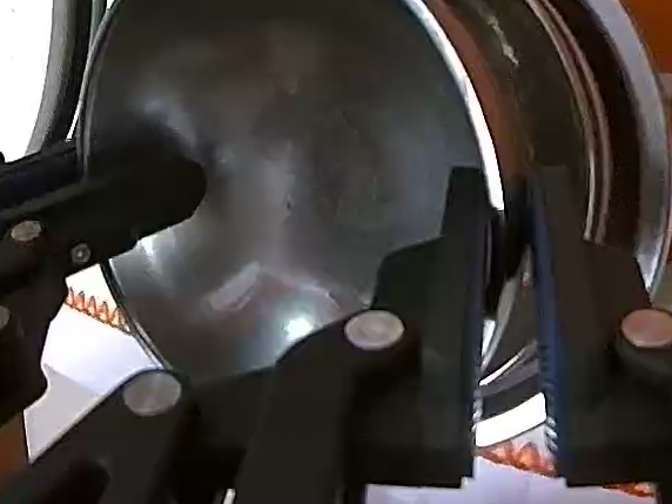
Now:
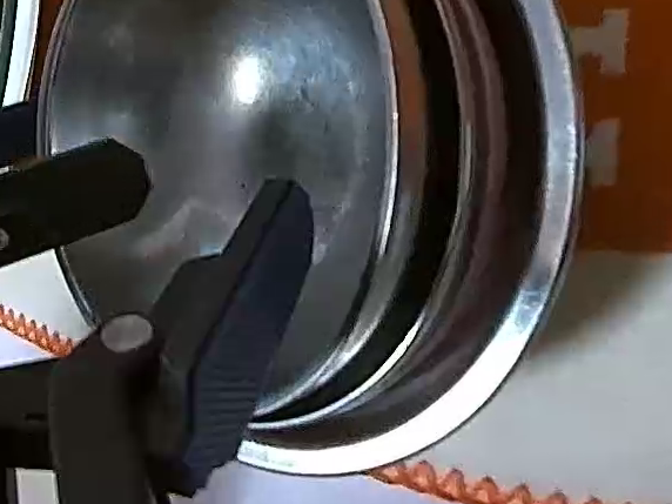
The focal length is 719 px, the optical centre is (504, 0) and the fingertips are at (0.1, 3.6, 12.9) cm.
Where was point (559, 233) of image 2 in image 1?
[655, 246]
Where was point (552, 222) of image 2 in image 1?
[648, 237]
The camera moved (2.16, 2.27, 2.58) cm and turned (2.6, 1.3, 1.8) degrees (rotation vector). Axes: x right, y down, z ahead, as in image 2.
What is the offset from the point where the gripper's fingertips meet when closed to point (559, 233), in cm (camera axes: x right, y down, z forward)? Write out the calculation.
Match in image 1: (655, 246)
Lens distortion: too large to triangulate
Depth ≈ 12.2 cm
Right of the camera ≈ 1.0 cm
Down from the camera ≈ 4.1 cm
Offset = (right, down, depth) − fingertips = (1.0, 4.1, 12.2) − (0.1, 3.6, 12.9) = (0.9, 0.5, -0.7) cm
Is that point where the fingertips would close? yes
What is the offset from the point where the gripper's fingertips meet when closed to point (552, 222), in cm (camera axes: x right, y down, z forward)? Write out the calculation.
Match in image 1: (648, 237)
Lens distortion: too large to triangulate
Depth ≈ 12.2 cm
Right of the camera = (x − centre x) × depth / focal length = (552 − 504) × 12.2 / 719 = 0.8 cm
Down from the camera = (y − centre y) × depth / focal length = (222 − 0) × 12.2 / 719 = 3.8 cm
Offset = (right, down, depth) − fingertips = (0.8, 3.8, 12.2) − (0.1, 3.6, 12.9) = (0.7, 0.2, -0.7) cm
Is that point where the fingertips would close? yes
